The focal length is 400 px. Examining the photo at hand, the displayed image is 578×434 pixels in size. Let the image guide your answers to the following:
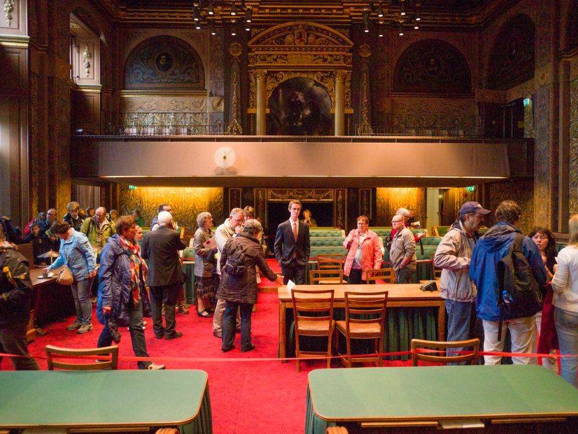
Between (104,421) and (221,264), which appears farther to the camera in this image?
(221,264)

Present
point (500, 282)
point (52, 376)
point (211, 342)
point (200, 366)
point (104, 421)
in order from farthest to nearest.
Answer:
1. point (211, 342)
2. point (200, 366)
3. point (500, 282)
4. point (52, 376)
5. point (104, 421)

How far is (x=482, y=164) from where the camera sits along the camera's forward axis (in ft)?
36.0

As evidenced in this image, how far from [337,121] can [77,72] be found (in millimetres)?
8660

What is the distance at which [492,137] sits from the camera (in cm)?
1184

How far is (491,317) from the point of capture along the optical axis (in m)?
2.88

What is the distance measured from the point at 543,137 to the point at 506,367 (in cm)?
1035

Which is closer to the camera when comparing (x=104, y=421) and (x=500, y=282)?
(x=104, y=421)

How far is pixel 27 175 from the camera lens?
8.13 meters

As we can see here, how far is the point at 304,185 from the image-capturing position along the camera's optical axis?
1311 centimetres

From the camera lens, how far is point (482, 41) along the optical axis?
13833 mm

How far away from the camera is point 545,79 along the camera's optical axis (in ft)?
34.0

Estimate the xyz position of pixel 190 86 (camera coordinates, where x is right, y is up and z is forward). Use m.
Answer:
(-3.51, 4.60, 14.05)

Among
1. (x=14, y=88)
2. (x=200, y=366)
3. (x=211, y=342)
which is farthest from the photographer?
(x=14, y=88)

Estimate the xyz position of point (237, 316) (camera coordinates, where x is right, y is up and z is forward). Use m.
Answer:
(-0.72, -1.40, 5.59)

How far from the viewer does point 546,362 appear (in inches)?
124

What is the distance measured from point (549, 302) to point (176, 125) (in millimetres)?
12805

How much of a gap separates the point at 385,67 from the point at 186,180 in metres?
7.87

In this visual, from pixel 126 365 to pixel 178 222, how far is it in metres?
10.0

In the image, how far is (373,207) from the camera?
13753 mm

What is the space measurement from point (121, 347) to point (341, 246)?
5334mm

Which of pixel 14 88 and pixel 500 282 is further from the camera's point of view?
pixel 14 88

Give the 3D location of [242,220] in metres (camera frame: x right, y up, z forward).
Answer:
(-0.64, -0.05, 5.50)
